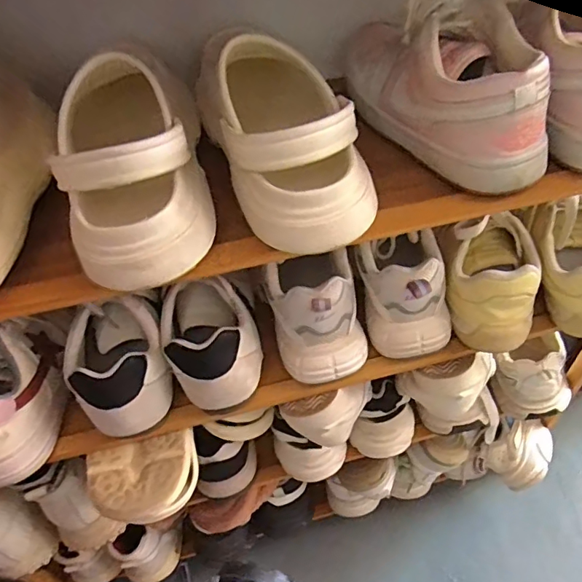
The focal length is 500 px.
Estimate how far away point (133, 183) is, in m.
0.283
